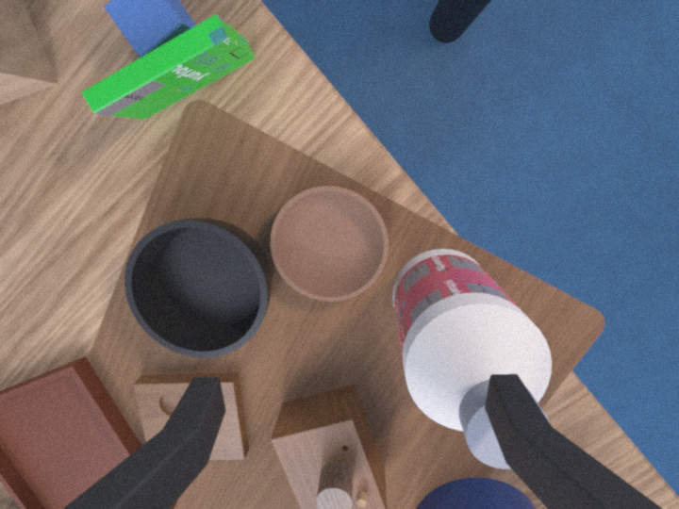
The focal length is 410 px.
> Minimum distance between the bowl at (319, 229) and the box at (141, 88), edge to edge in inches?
3.3 inches
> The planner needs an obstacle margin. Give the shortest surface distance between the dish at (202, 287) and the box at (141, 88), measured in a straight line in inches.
2.6 inches
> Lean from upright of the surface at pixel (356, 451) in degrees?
90°
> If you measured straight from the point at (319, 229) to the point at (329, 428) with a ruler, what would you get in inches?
5.2 inches
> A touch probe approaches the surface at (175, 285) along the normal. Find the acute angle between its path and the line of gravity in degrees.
0°
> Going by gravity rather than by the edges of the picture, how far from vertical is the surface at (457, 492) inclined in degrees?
3°
